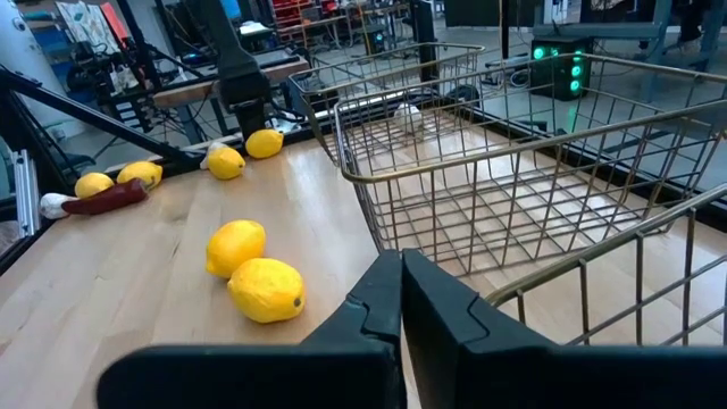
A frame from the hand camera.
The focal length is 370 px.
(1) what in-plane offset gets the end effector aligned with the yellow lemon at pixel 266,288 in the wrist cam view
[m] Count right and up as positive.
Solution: (-0.085, -0.105)
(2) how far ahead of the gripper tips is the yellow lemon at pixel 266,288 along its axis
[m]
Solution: 0.149
